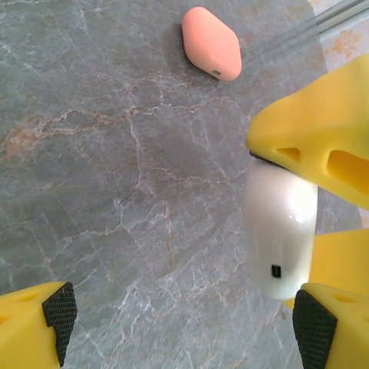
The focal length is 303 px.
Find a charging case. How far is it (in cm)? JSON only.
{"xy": [281, 231], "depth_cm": 8.2}
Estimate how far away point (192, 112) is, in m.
0.22
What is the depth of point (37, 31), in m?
0.14
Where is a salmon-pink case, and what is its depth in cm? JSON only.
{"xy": [211, 42], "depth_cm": 22.0}
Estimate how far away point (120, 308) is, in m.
0.14
